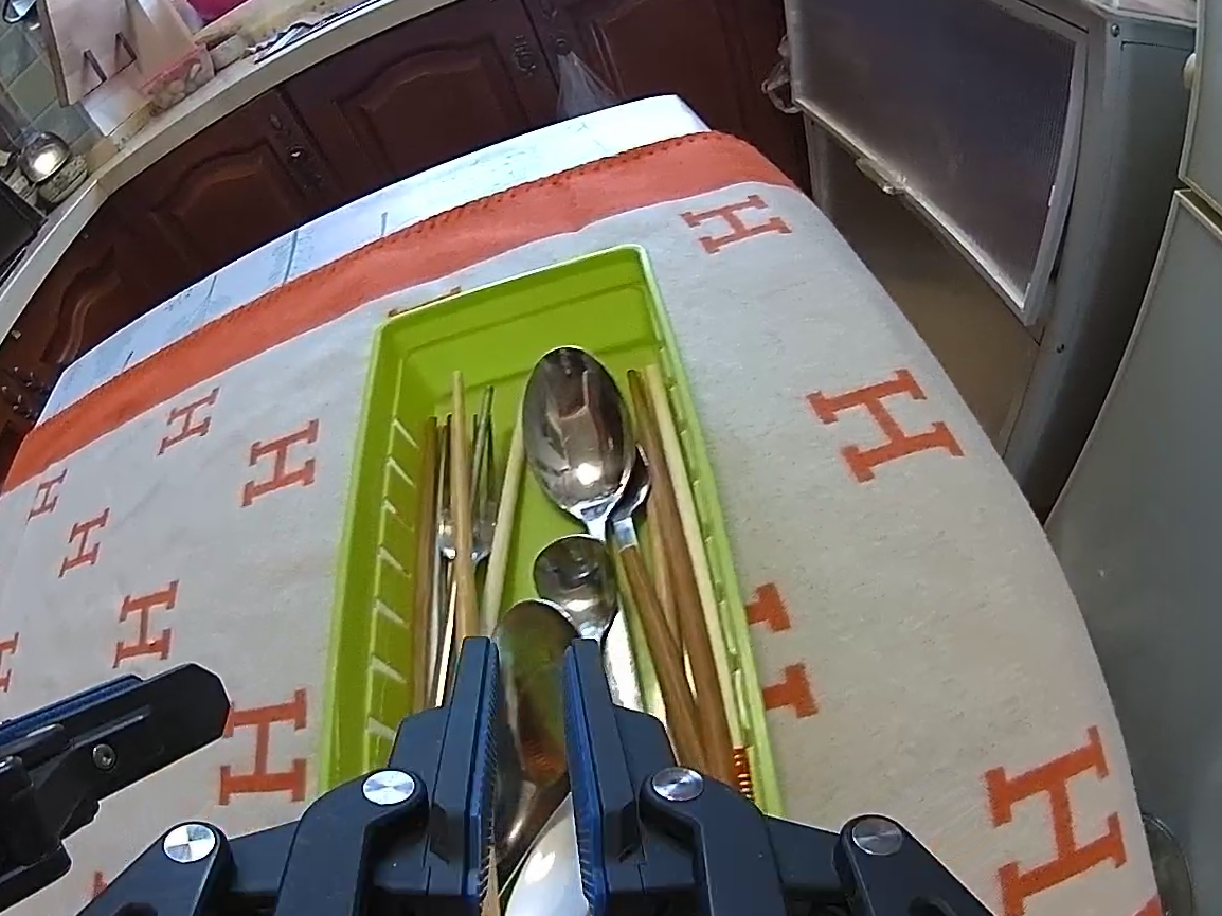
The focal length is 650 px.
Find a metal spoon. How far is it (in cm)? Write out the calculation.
Pixel: (581, 451)
Edge pixels: (528, 458), (629, 431)
Span in pixels = sqrt((629 - 528)^2 + (458 - 431)^2) = 105 px
True span: about 3.7 cm
Depth = focal length * true span / span in pixels = 650 * 3.7 / 105 = 22.9 cm
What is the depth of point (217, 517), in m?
0.31
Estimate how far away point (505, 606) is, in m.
0.22
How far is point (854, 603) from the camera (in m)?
0.18
